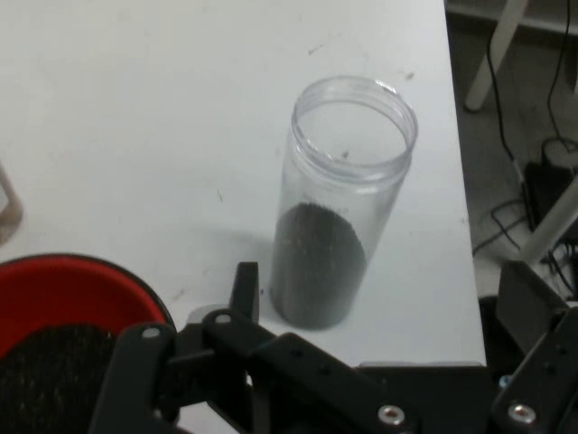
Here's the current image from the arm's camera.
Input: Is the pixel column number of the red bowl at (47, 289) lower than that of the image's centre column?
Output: yes
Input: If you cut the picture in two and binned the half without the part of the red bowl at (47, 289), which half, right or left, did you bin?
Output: right
